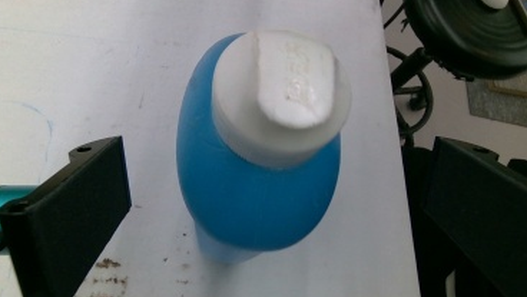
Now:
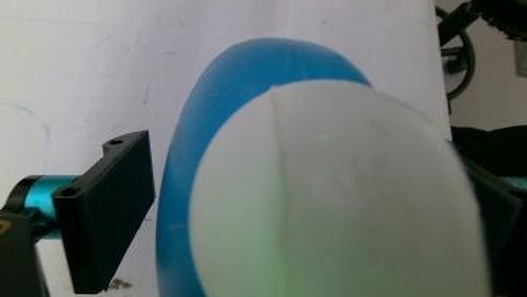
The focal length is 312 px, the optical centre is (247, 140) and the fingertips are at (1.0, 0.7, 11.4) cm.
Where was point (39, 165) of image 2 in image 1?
[40, 156]
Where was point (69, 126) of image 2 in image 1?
[71, 124]
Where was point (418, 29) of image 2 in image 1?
[372, 59]
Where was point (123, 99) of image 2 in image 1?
[121, 103]
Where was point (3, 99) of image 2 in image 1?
[11, 98]
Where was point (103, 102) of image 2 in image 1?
[103, 104]
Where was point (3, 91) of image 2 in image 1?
[12, 90]
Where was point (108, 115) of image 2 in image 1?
[106, 116]
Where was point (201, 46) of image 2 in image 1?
[191, 62]
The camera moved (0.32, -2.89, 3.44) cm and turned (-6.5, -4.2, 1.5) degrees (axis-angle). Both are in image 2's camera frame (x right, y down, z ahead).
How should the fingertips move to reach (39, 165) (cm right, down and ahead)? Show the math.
In image 1: (40, 156)
Lens distortion: small
With the camera's turn undone = (40, 156) rotated by (6.5, 4.2, -1.5) degrees = (72, 126)
Shift in y = 126 − 165 = -39 px
Pixels from centre = 126 − 140 = -14 px
Depth = (focal length × move down − pixels from centre × move ahead) / shift = (312 × (-2.89) − (-14) × 3.44) / (-39) = (-901.68 − (-48.16)) / (-39) = -853.52 / (-39) = 21.9 cm
Right of the camera ≈ -14.8 cm
Down from the camera ≈ 1.8 cm
From the fingertips = (right, down, depth) − fingertips = (-14.8, 1.8, 21.9) − (1.0, 0.7, 11.4) = (-15.8, 1.1, 10.5) cm
Would the fingertips close on that exact spot? no
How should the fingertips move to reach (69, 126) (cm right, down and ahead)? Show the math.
In image 1: (71, 124)
Lens distortion: small
With the camera's turn undone = (71, 124) rotated by (6.5, 4.2, -1.5) degrees = (97, 94)
Shift in y = 94 − 126 = -32 px
Pixels from centre = 94 − 140 = -46 px
Depth = (focal length × move down − pixels from centre × move ahead) / shift = (312 × (-2.89) − (-46) × 3.44) / (-32) = (-901.68 − (-158.24)) / (-32) = -743.44 / (-32) = 23.2 cm
Right of the camera ≈ -13.4 cm
Down from the camera ≈ -1.0 cm
From the fingertips = (right, down, depth) − fingertips = (-13.4, -1.0, 23.2) − (1.0, 0.7, 11.4) = (-14.4, -1.7, 11.8) cm
Would the fingertips close on that exact spot? no
